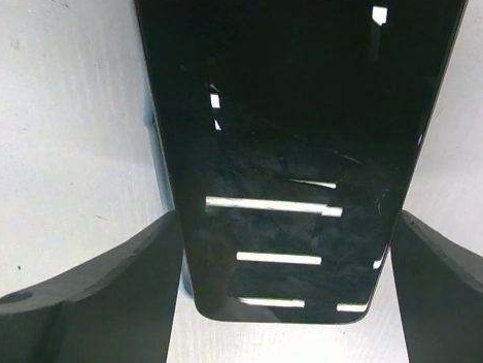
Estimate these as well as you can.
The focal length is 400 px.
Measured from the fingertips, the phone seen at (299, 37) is 7.5 cm away.
